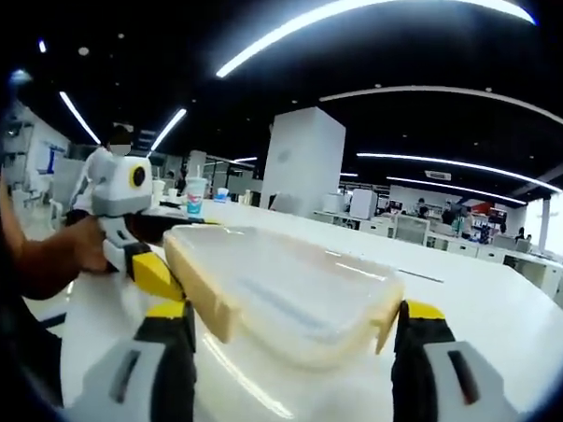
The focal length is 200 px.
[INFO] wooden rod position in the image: No wooden rod visible
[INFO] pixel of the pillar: (304, 159)
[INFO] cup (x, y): (196, 191)
